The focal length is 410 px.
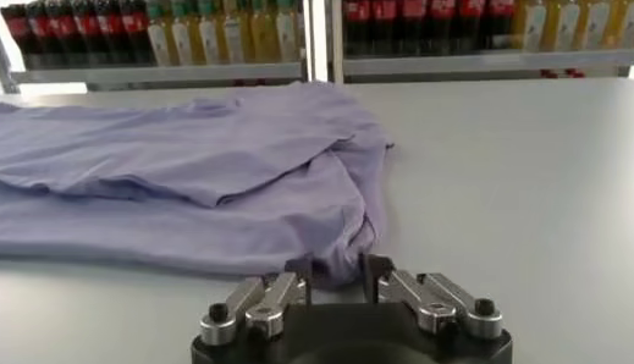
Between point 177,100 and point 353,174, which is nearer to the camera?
point 353,174

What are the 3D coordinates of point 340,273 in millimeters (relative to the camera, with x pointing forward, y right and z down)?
(254, 15, 57)

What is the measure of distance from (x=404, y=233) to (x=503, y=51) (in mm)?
909

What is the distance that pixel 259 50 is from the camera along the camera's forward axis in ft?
3.642

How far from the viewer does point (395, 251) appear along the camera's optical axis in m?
0.270

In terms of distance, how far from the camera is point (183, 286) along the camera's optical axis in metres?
0.263

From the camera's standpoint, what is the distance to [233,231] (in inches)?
11.36

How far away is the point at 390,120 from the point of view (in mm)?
473

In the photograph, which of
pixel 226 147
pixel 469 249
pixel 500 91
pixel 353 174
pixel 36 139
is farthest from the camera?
pixel 500 91

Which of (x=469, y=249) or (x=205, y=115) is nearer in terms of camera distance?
(x=469, y=249)

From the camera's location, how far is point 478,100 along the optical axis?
1.682ft

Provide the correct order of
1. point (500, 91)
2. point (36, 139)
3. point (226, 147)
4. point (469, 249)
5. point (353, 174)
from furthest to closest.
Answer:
point (500, 91) > point (36, 139) > point (226, 147) > point (353, 174) > point (469, 249)

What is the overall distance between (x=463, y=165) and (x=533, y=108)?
0.185 meters

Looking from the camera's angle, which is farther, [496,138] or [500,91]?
[500,91]

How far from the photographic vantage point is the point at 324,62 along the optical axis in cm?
98.0

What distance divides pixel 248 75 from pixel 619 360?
1.056 m

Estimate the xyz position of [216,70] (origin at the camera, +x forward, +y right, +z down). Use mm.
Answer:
(1122, -276, -308)

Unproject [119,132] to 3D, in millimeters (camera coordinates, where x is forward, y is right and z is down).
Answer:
(480, -232, -58)

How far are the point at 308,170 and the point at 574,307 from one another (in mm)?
220

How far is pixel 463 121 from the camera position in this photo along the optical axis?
0.457 m

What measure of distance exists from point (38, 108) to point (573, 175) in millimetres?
665

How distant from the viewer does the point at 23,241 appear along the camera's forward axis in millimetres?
298

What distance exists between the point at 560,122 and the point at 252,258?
0.375 m
